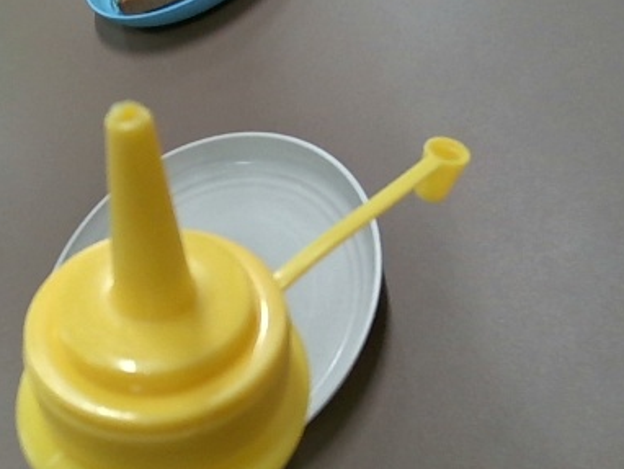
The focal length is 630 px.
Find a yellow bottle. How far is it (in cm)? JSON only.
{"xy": [165, 389], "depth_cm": 8.2}
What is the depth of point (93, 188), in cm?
43.6
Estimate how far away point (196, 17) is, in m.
0.493
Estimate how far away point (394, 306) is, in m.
0.298
